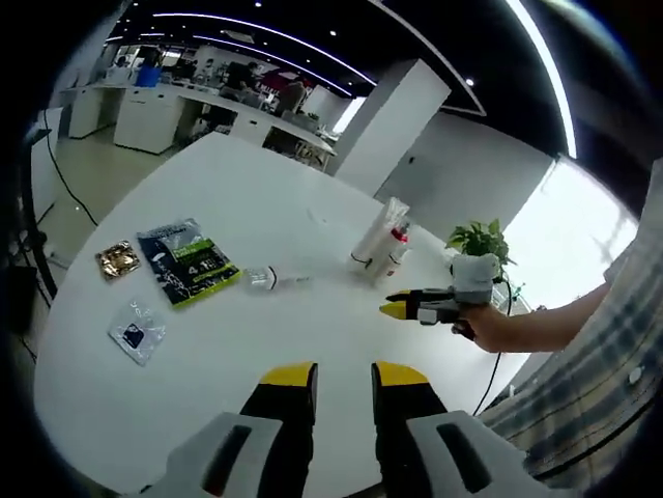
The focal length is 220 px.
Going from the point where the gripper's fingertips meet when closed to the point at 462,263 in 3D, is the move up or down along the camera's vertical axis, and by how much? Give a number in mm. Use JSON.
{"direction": "up", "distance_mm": 50}

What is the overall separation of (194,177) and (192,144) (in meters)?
0.27

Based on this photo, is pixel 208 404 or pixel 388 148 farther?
pixel 388 148

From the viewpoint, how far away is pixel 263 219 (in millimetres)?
442

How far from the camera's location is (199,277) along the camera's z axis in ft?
0.81

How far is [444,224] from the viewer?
2654mm

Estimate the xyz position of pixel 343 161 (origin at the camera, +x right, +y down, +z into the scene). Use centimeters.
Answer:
(3.1, -129.4, 259.9)

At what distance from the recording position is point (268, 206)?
494 mm

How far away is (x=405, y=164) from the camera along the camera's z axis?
332.6 cm

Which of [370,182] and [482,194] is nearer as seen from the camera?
[482,194]

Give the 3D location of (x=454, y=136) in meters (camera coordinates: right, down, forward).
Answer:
(1.752, -1.946, 2.642)

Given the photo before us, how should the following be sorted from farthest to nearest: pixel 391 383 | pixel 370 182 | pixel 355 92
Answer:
pixel 355 92 → pixel 370 182 → pixel 391 383

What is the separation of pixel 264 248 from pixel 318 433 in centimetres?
30.6

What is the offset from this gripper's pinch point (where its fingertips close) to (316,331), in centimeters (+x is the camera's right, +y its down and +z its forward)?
(-3.3, 4.9, 18.1)

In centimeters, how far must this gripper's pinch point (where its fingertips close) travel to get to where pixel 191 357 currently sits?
16.8

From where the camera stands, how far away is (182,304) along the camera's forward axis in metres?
0.21

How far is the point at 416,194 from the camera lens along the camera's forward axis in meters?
3.07

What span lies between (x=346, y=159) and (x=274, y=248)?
2.55 metres

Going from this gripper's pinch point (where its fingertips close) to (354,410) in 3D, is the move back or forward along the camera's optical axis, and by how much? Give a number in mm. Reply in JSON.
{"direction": "forward", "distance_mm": 109}

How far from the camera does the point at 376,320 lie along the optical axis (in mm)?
403

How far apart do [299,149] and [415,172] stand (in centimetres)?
185.2

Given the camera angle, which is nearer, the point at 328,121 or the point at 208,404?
the point at 208,404

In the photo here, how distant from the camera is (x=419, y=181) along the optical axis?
10.097ft

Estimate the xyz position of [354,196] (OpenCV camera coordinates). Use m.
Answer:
(0.066, -0.316, 1.018)

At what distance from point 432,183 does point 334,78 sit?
13.629 ft

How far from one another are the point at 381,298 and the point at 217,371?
364 millimetres

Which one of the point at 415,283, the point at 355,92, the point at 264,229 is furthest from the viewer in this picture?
the point at 355,92
